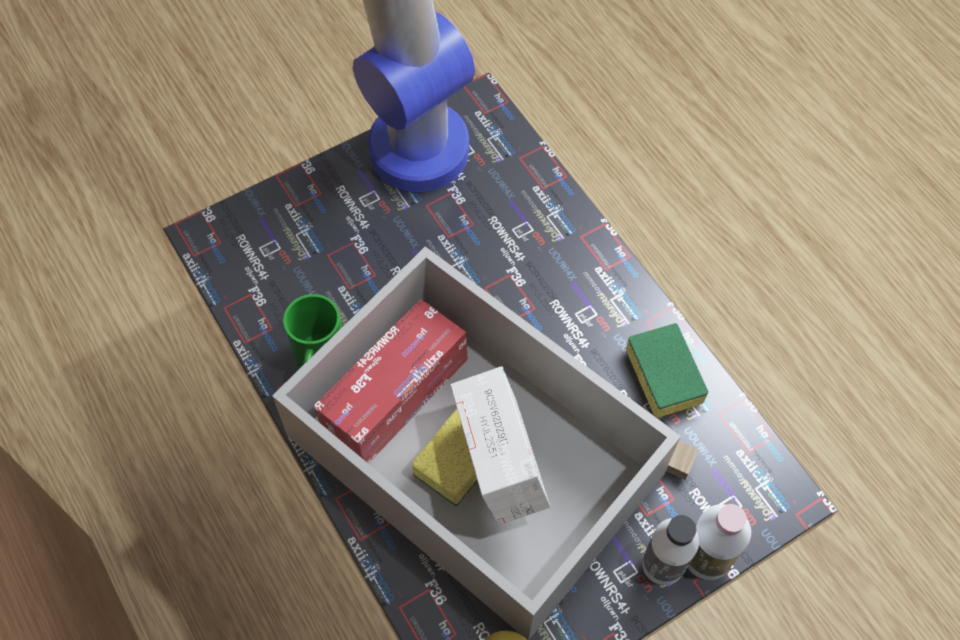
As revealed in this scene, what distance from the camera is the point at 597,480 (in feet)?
4.477

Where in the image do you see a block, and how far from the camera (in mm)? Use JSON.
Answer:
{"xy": [682, 460], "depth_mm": 1359}

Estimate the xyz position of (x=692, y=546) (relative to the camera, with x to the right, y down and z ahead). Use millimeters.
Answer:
(228, 243, 1221)

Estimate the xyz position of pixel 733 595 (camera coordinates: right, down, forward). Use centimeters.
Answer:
(47.4, 51.5, 212.8)

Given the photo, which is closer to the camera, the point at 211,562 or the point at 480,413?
the point at 480,413

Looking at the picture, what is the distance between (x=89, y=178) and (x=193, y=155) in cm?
23.5

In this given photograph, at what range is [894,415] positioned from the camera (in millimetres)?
2302

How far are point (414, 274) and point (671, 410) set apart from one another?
1.169 feet

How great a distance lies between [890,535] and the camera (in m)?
2.184

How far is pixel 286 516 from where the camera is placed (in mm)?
2192

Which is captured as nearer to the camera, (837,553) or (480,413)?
(480,413)

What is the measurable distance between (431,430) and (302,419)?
0.186 m

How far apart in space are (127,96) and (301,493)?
1084 millimetres

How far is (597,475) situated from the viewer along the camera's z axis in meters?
1.368

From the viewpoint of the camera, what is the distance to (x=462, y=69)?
142.0cm

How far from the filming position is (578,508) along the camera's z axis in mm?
1348

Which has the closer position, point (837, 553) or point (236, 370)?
point (837, 553)

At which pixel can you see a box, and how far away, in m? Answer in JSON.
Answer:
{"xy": [499, 446], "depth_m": 1.232}

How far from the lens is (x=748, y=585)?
2137 millimetres
